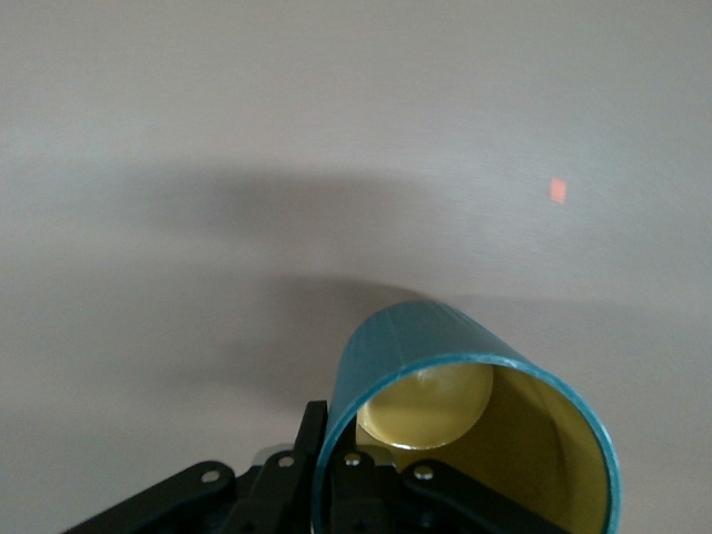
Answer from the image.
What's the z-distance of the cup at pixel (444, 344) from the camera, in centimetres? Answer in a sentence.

The cup at pixel (444, 344) is at a depth of 13.6cm.

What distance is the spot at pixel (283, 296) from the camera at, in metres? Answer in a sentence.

The spot at pixel (283, 296) appears at a camera distance of 0.235m.

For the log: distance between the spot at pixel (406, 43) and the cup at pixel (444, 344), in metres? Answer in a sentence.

The real-world distance between the spot at pixel (406, 43) and the cup at pixel (444, 344) is approximately 0.155m.

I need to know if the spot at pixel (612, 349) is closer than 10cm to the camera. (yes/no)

no

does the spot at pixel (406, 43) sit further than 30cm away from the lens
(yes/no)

no

